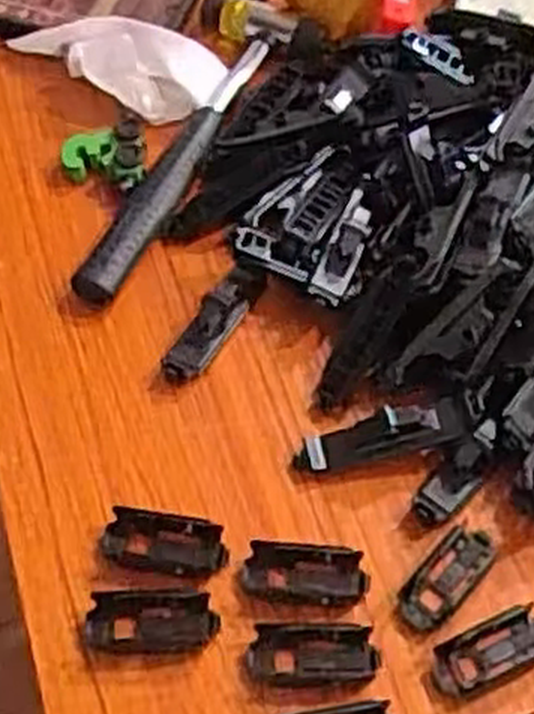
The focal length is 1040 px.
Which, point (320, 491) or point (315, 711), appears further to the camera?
point (320, 491)

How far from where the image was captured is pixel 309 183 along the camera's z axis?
52.4 cm

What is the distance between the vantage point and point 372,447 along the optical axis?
1.486 feet

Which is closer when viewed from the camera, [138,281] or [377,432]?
[377,432]

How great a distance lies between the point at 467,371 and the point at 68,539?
0.602 ft

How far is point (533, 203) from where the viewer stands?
484mm

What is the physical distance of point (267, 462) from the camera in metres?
0.45

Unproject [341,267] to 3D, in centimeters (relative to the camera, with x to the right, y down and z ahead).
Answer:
(3.5, -4.2, 48.4)

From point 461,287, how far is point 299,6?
9.93 inches

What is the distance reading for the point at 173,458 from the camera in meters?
0.45

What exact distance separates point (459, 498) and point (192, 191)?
0.20m

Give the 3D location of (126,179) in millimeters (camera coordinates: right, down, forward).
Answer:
(-71, -90, 531)

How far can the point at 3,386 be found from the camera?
481 millimetres

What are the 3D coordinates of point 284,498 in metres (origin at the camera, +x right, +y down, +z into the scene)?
(0.008, 0.060, 0.446)

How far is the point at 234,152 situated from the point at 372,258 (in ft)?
0.32

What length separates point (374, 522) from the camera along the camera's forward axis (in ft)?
1.46

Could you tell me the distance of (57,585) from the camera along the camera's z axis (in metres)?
0.42

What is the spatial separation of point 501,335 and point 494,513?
80mm

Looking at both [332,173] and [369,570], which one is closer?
[369,570]

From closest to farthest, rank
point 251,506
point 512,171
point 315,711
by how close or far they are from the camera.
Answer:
point 315,711 < point 251,506 < point 512,171

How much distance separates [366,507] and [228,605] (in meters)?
0.07

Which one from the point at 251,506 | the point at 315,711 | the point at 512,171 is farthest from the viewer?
the point at 512,171

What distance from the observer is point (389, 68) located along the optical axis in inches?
22.12
